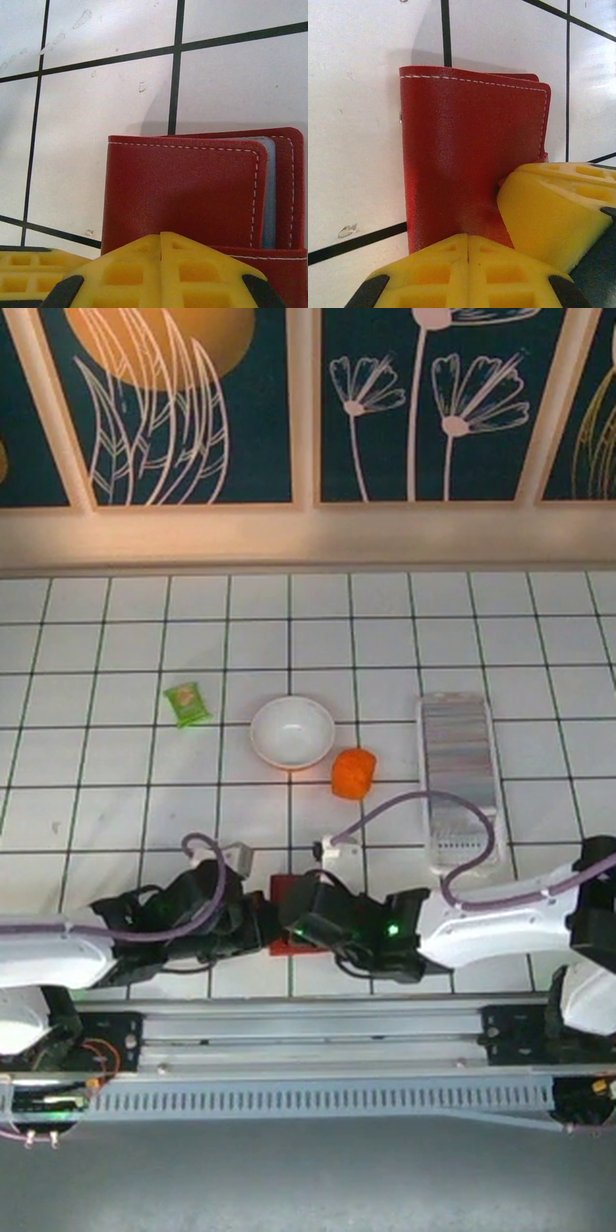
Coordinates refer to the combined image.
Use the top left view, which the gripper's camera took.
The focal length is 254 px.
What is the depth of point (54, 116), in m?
0.15
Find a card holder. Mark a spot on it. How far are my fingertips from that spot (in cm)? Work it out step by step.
Where the fingertips would meet: at (160, 250), depth ≈ 9.3 cm
Card holder: at (184, 189), depth ≈ 9.0 cm
Forward = object depth - fingertip depth = 9.0 - 9.3 = -0.3 cm
Right of the fingertips ≈ 0.8 cm
Down from the fingertips ≈ -2.3 cm
Total distance = sqrt(forward^2 + right^2 + down^2) = sqrt((-0.3)^2 + 0.8^2 + (-2.3)^2) = 2.5 cm
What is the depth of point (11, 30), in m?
0.18
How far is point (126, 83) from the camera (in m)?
0.13
